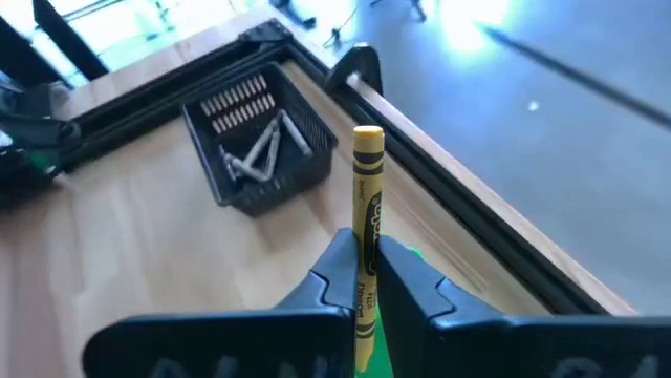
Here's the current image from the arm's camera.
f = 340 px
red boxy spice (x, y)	Not visible
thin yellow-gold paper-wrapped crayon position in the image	<365, 210>
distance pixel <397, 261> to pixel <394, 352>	0.021 m
